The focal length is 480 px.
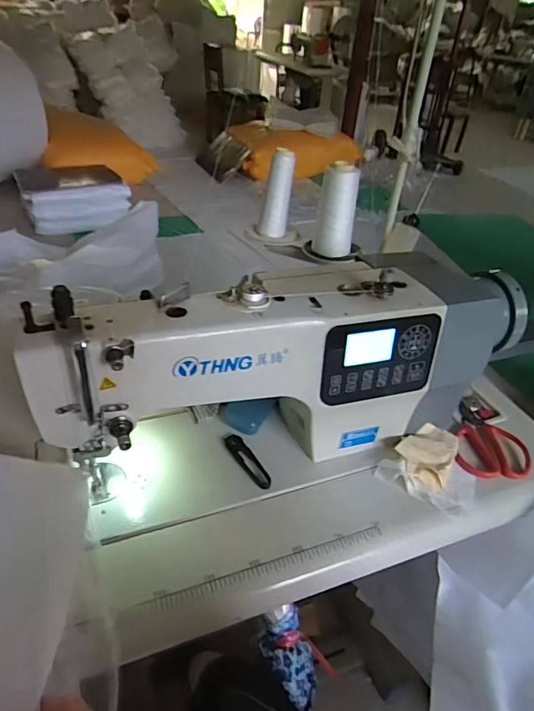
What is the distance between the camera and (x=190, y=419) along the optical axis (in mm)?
693

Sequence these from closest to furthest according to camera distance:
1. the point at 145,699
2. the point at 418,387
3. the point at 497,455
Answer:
the point at 418,387 → the point at 497,455 → the point at 145,699

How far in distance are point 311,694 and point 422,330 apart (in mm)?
508

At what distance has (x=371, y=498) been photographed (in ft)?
1.966

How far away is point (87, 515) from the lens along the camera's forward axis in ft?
1.719

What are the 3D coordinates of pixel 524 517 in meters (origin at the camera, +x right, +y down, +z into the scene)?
(0.346, 0.218, 0.647)

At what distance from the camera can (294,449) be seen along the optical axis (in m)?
0.657

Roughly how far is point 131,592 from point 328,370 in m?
0.310

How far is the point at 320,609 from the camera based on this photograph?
47.14 inches

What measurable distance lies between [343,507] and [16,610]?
0.359 m

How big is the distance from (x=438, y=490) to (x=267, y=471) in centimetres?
22.1

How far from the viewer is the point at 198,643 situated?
1039 mm

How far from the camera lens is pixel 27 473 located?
1.714ft

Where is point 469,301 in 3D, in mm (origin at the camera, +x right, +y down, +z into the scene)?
(260, -70, 623)

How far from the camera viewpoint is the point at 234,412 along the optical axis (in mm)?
680

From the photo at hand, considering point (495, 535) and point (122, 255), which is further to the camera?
point (122, 255)

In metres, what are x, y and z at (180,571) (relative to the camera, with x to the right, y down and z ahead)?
(-0.091, 0.228, 0.505)

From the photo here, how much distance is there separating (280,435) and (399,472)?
16.5 cm

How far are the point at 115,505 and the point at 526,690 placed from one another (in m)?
0.573

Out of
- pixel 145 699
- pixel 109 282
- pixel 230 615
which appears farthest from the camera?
pixel 109 282

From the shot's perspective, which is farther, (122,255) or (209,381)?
(122,255)

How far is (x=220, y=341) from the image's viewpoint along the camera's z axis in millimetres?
487

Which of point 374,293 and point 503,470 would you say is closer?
point 374,293
